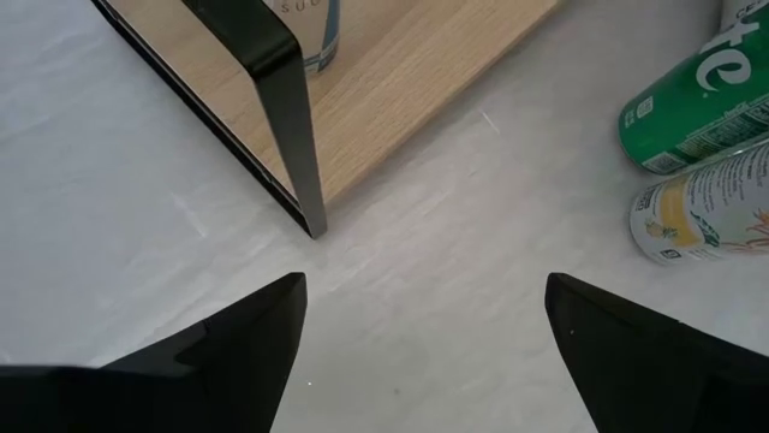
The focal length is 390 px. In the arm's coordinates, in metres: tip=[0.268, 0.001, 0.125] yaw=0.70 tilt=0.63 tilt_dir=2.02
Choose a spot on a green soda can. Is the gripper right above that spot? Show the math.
Green soda can: pixel (695, 119)
Where the gripper would land: (367, 306)
Gap right in the image ≈ 0.180 m
Gap up in the image ≈ 0.103 m
Image right, in the arm's axes = (cos(yaw), sin(yaw)) = (cos(0.70), sin(0.70)) = (0.765, 0.644)
Image up, in the arm's axes = (-sin(yaw), cos(yaw)) = (-0.644, 0.765)
Move = gap right × image right + gap up × image up = 0.180 × (0.765, 0.644) + 0.103 × (-0.644, 0.765) = (0.071, 0.195) m
New position = tip + move = (0.268, 0.001) + (0.071, 0.195) = (0.339, 0.196) m
Length of the move = √(0.071² + 0.195²) = 0.208 m
Lined up (within 0.02 m)? 0.208 ≥ 0.02, so no
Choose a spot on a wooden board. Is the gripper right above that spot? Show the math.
Wooden board: pixel (421, 46)
Where the gripper would land: (367, 306)
Gap right in the image ≈ 0.022 m
Gap up in the image ≈ 0.145 m
Image right, in the arm's axes = (cos(yaw), sin(yaw)) = (cos(0.70), sin(0.70)) = (0.765, 0.644)
Image up, in the arm's axes = (-sin(yaw), cos(yaw)) = (-0.644, 0.765)
Move = gap right × image right + gap up × image up = 0.022 × (0.765, 0.644) + 0.145 × (-0.644, 0.765) = (-0.077, 0.125) m
New position = tip + move = (0.268, 0.001) + (-0.077, 0.125) = (0.191, 0.126) m
Length of the move = √((-0.077)² + 0.125²) = 0.147 m
Lined up (within 0.02 m)? 0.147 ≥ 0.02, so no
